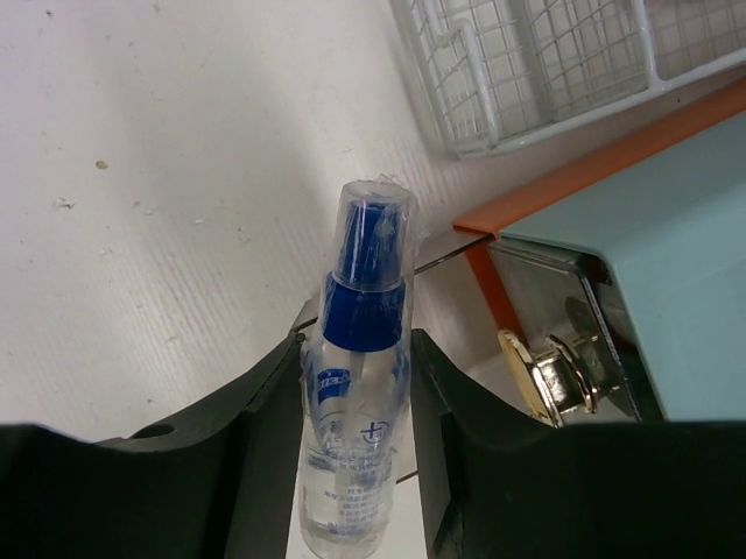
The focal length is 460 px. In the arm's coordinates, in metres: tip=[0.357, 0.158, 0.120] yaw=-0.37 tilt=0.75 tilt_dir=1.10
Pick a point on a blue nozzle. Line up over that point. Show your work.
Blue nozzle: pixel (360, 346)
Spot straight below the gripper: (359, 342)
Offset right in the image ≈ -0.001 m
Offset up in the image ≈ 0.006 m
Image right, in the arm's axes = (cos(yaw), sin(yaw)) = (cos(-0.37), sin(-0.37)) = (0.932, -0.362)
Image up, in the arm's axes = (-sin(yaw), cos(yaw)) = (0.362, 0.932)
Move = offset right · image right + offset up · image up = -0.001 · (0.932, -0.362) + 0.006 · (0.362, 0.932) = (0.001, 0.006) m
Goal = tip + move = (0.357, 0.158) + (0.001, 0.006) = (0.358, 0.164) m
Distance to move = √(0.001² + 0.006²) = 0.006 m
Lined up already (within 0.02 m)? 0.006 < 0.02, so yes
